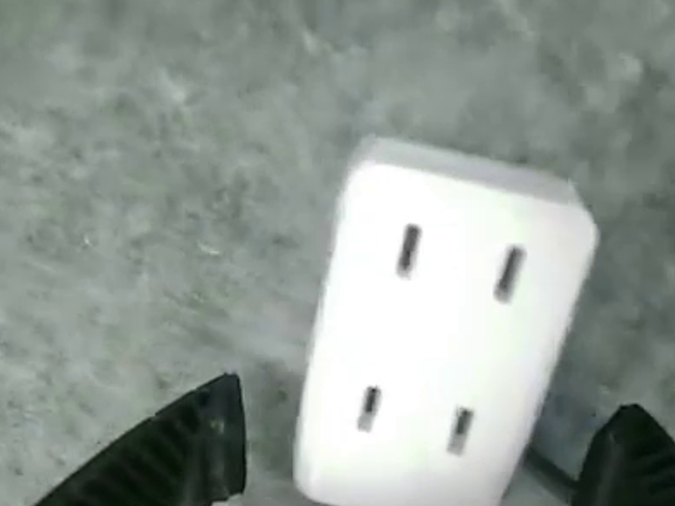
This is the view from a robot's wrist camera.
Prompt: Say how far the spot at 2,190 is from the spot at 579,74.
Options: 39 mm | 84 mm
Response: 84 mm

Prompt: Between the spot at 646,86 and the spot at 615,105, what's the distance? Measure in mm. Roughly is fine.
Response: 4 mm

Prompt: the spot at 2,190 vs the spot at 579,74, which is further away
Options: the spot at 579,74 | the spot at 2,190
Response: the spot at 2,190

